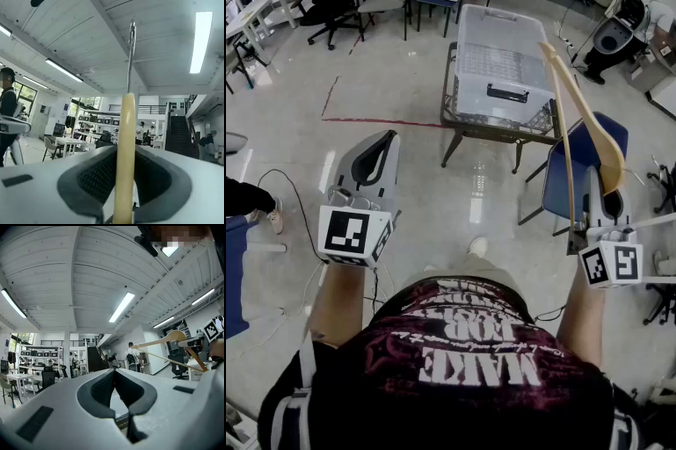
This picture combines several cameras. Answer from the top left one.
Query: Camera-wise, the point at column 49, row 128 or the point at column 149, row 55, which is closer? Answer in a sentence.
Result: The nearer one is the point at column 149, row 55.
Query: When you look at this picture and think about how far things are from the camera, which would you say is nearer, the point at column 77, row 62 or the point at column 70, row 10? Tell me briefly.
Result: Looks like the point at column 70, row 10.
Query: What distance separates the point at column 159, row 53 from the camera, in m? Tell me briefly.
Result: Close to 1.62 m.
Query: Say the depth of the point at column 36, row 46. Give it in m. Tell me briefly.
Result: Close to 1.89 m.
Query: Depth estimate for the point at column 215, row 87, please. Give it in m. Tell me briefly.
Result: Somewhere near 1.96 m.
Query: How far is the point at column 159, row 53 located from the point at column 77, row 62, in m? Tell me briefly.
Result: Estimated: 2.08 m.
